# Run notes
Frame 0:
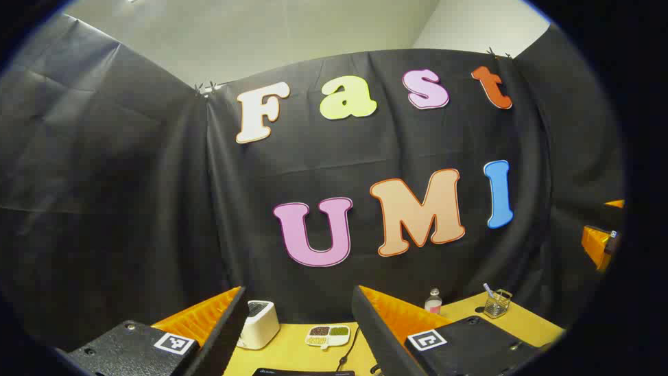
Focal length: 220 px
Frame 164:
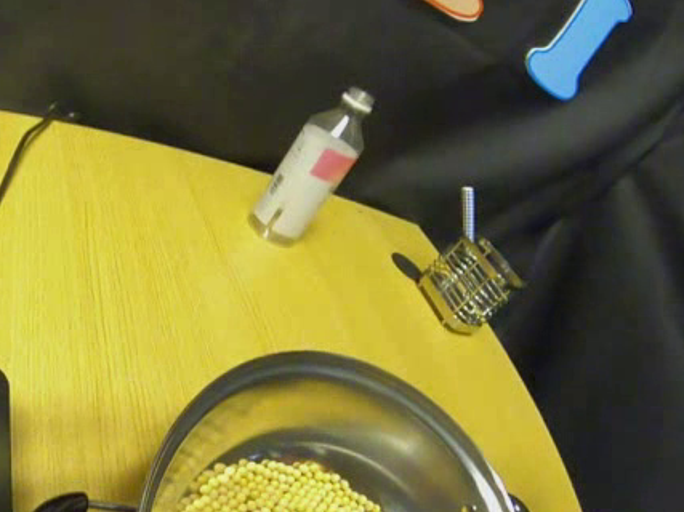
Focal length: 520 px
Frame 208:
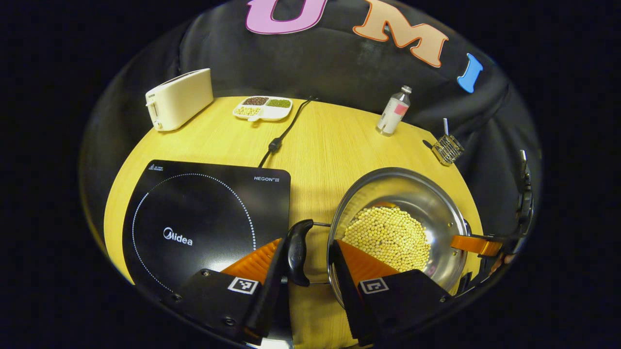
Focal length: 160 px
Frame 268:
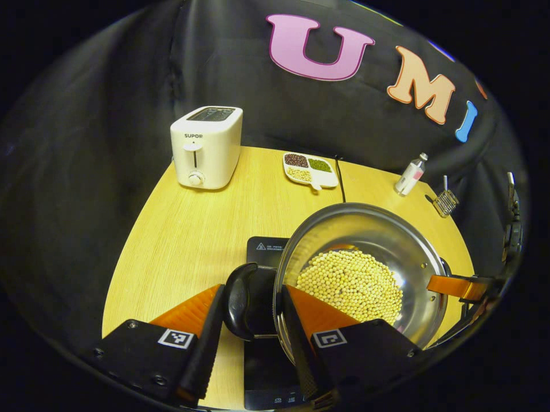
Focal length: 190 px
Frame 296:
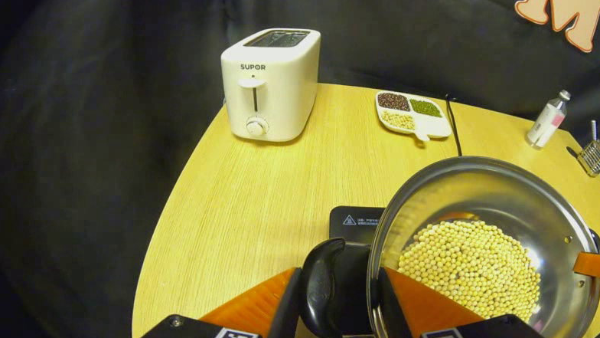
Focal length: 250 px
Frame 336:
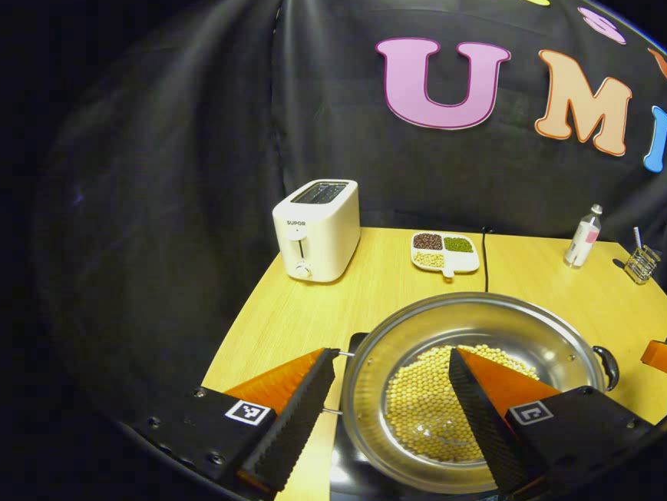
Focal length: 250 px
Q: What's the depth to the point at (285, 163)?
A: approximately 63.4 centimeters
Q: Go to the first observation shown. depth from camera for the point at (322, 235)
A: approximately 77.8 centimeters
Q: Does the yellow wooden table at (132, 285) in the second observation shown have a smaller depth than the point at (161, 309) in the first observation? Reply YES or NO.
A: YES
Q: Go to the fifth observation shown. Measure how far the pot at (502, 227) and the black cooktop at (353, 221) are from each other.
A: approximately 16.1 centimeters
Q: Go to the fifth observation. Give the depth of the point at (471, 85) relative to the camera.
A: approximately 49.1 centimeters
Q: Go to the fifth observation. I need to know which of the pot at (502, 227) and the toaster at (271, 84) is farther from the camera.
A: the toaster
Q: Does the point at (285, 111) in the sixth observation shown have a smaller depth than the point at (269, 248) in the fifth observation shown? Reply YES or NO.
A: NO
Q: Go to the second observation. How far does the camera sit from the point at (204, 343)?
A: approximately 34.2 centimeters
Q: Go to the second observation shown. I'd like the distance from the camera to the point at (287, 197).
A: approximately 50.4 centimeters
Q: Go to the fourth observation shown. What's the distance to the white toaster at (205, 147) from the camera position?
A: approximately 29.0 centimeters
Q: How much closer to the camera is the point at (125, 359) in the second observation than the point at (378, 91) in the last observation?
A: 18.2 centimeters
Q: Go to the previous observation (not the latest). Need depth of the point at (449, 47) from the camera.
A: approximately 43.4 centimeters
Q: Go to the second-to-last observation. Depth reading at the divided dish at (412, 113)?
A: approximately 44.5 centimeters
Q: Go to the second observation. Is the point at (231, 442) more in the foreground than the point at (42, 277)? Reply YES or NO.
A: YES
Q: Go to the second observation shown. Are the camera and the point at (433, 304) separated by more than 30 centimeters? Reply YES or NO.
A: YES
